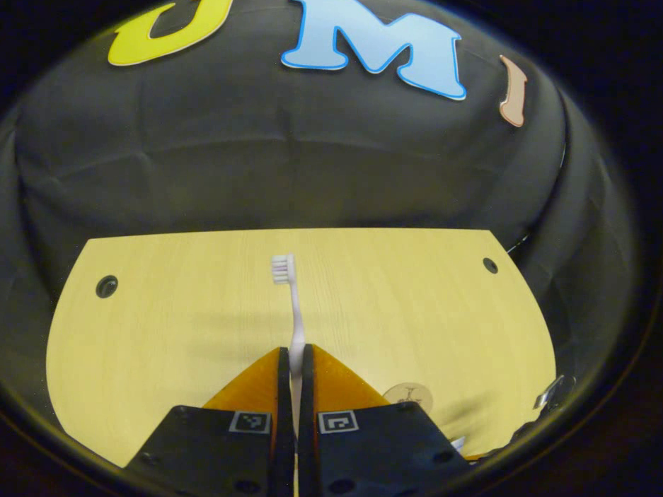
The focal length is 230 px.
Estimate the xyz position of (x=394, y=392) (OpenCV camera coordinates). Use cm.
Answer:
(10.2, 22.8, 25.3)

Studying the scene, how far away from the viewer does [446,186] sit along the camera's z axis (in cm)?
52.8

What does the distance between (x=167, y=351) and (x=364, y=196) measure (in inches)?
20.50

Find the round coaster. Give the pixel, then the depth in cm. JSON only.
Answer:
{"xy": [410, 395], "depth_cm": 25.1}

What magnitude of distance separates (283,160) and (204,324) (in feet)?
1.198

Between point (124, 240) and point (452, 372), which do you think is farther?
point (124, 240)

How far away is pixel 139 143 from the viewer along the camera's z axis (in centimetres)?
27.6

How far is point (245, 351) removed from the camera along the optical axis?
0.871 ft

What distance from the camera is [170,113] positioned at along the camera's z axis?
260 millimetres

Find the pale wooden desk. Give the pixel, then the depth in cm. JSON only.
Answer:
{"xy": [175, 327], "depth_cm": 25.8}

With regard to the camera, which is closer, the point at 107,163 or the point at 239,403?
the point at 239,403

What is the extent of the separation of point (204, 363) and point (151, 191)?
411mm

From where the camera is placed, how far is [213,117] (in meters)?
0.301

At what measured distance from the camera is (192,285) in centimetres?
31.8

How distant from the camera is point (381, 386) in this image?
25.9 cm

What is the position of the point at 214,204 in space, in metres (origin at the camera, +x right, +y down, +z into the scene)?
(-0.247, -0.111, 0.432)

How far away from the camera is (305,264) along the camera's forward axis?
403 mm

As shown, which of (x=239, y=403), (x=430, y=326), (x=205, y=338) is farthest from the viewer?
(x=430, y=326)

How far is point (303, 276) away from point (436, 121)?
0.494 meters

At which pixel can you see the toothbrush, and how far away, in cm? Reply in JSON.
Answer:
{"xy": [297, 336], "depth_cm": 15.0}
